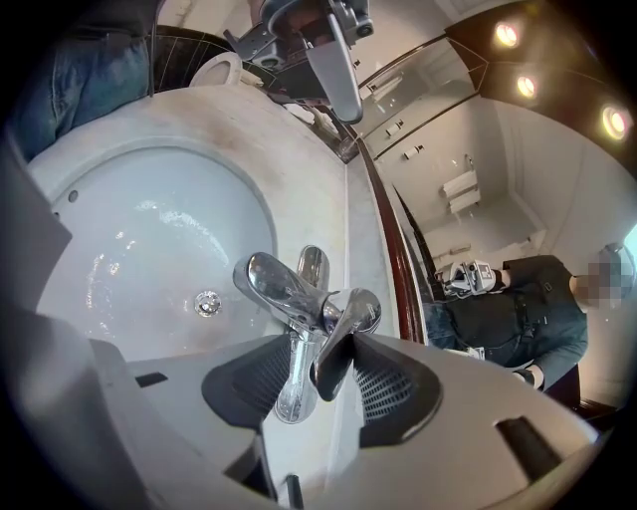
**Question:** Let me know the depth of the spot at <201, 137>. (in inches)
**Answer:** 7.4 in

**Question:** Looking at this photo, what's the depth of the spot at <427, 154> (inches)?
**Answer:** 37.1 in

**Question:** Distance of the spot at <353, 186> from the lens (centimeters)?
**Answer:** 50.7 cm

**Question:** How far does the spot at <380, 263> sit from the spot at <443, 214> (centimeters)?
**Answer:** 167.8 cm

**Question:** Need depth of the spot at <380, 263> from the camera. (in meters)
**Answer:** 0.268 m

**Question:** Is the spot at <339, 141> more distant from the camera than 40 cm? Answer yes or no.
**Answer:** yes

